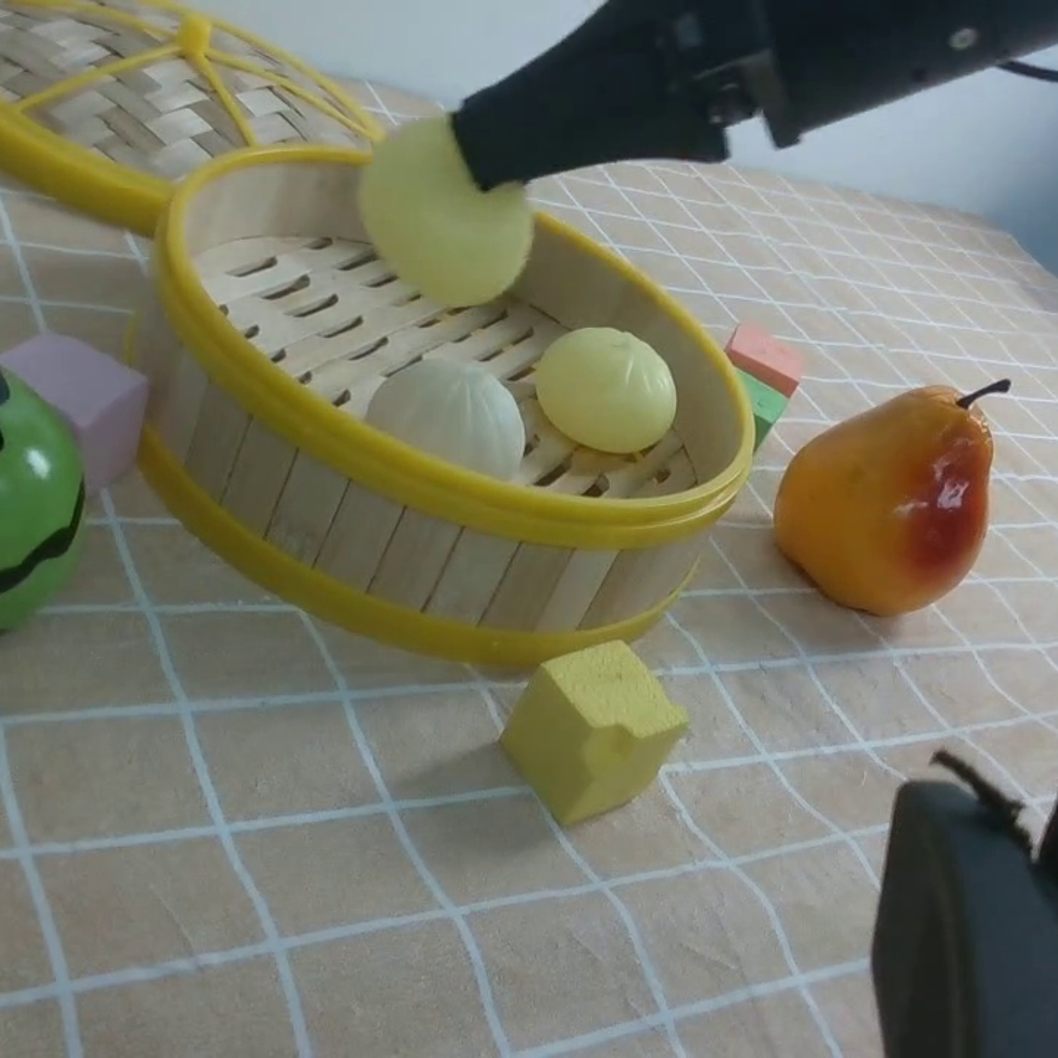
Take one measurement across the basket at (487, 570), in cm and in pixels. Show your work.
Actual span ≈ 19.7 cm
Edge pixels: (138, 316), (717, 516)
Apparent span = √((717 - 138)² + (516 - 316)²) = 613 px
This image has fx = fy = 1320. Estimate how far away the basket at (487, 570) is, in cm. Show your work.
Distance = focal length × actual span / apparent span = 1320 × 19.7 / 613 = 42.4 cm
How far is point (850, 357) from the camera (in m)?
0.767
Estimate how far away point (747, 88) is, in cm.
36.3
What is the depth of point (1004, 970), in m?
0.087
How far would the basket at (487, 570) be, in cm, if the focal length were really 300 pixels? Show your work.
Distance = focal length × actual span / apparent span = 300 × 19.7 / 613 = 9.6 cm
